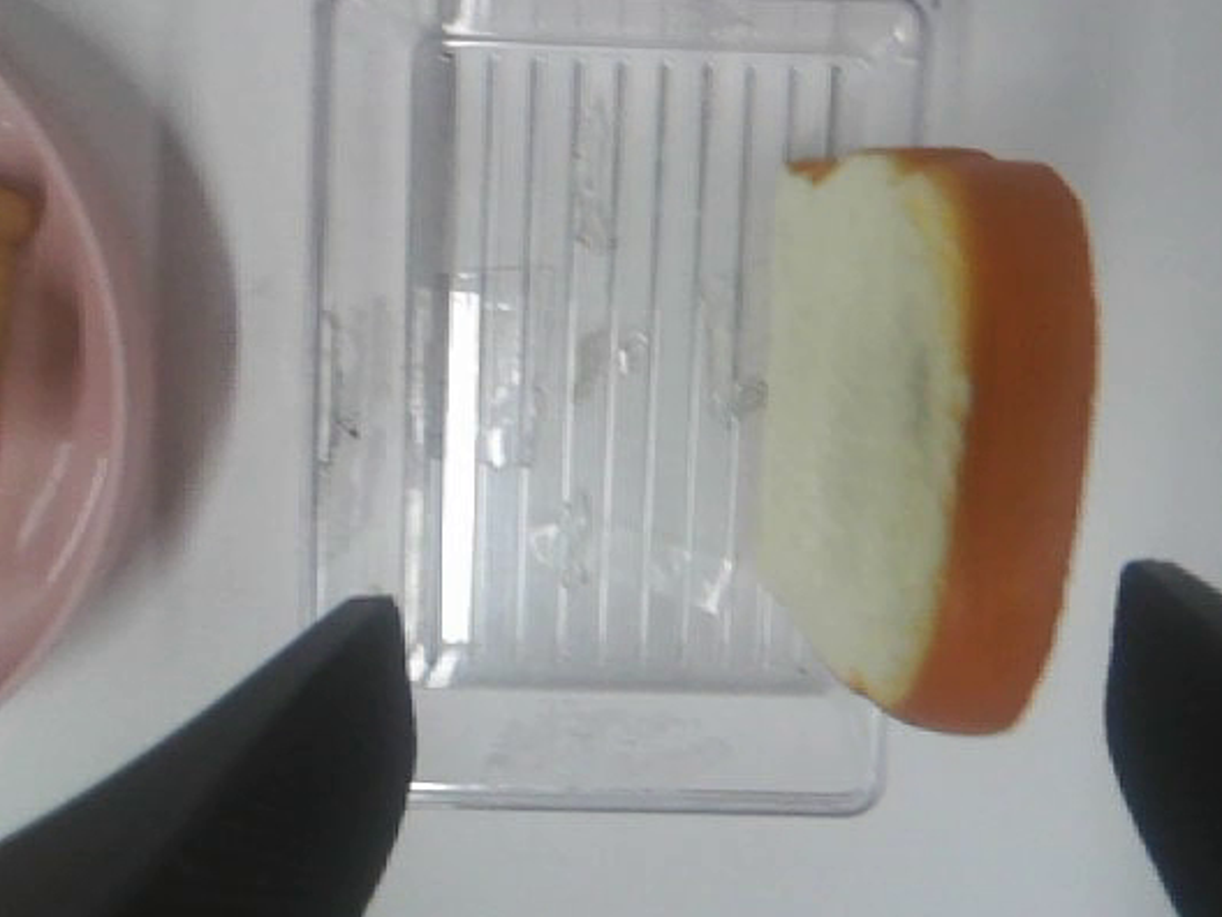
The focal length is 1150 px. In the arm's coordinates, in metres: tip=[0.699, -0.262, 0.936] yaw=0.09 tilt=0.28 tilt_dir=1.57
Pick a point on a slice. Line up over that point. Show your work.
Slice: pixel (931, 316)
Going straight down, the gripper lands at: (706, 421)
Gap right in the image ≈ 0.034 m
Gap up in the image ≈ 0.033 m
Image right, in the arm's axes = (cos(yaw), sin(yaw)) = (cos(0.09), sin(0.09)) = (0.996, 0.090)
Image up, in the arm's axes = (-sin(yaw), cos(yaw)) = (-0.090, 0.996)
Move = gap right × image right + gap up × image up = 0.034 × (0.996, 0.090) + 0.033 × (-0.090, 0.996) = (0.031, 0.036) m
New position = tip + move = (0.699, -0.262) + (0.031, 0.036) = (0.730, -0.226) m
Distance to move = √(0.031² + 0.036²) = 0.048 m
Lined up to begin with (within 0.02 m)? 0.048 ≥ 0.02, so no
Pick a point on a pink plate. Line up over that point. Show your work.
Pink plate: pixel (72, 380)
Going straight down, the gripper lands at: (706, 421)
Gap right in the image ≈ -0.162 m
Gap up in the image ≈ 0.011 m
Image right, in the arm's axes = (cos(yaw), sin(yaw)) = (cos(0.09), sin(0.09)) = (0.996, 0.090)
Image up, in the arm's axes = (-sin(yaw), cos(yaw)) = (-0.090, 0.996)
Move = gap right × image right + gap up × image up = -0.162 × (0.996, 0.090) + 0.011 × (-0.090, 0.996) = (-0.162, -0.004) m
New position = tip + move = (0.699, -0.262) + (-0.162, -0.004) = (0.537, -0.266) m
Distance to move = √((-0.162)² + (-0.004)²) = 0.162 m
Lined up to begin with (within 0.02 m)? 0.162 ≥ 0.02, so no
